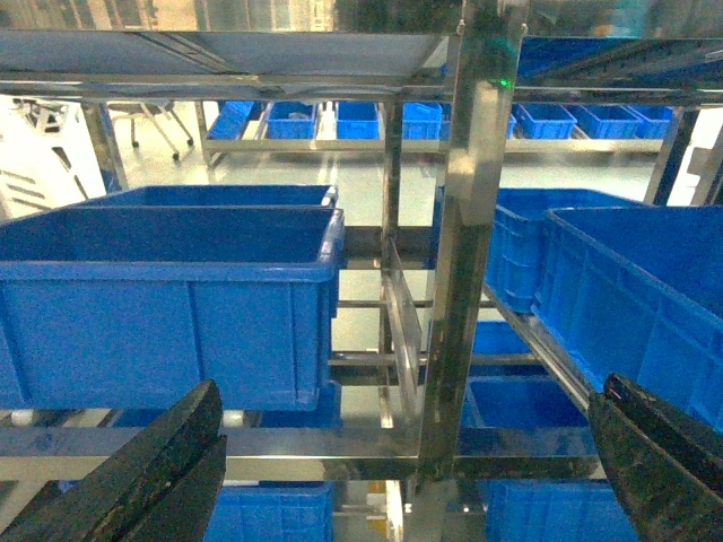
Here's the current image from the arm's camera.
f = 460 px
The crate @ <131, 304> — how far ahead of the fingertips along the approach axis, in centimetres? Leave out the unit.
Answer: 30.4
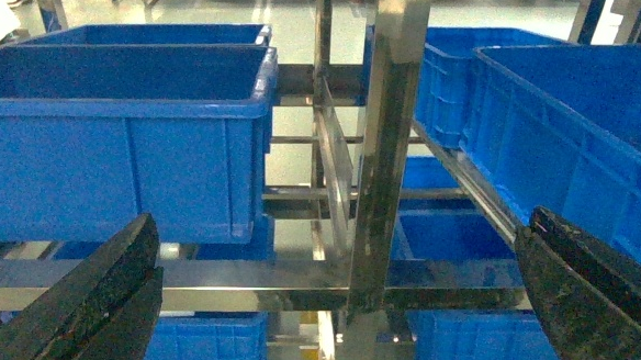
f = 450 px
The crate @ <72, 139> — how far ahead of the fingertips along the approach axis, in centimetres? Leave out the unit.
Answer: 30.4
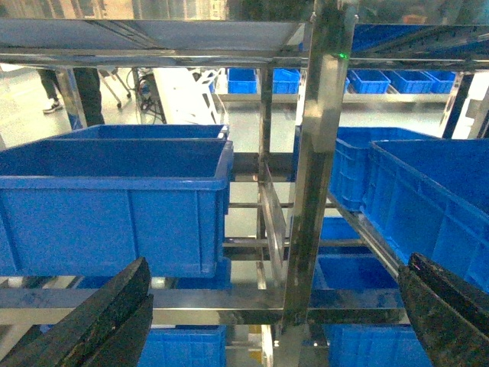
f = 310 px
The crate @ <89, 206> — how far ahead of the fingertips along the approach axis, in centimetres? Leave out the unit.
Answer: 30.5
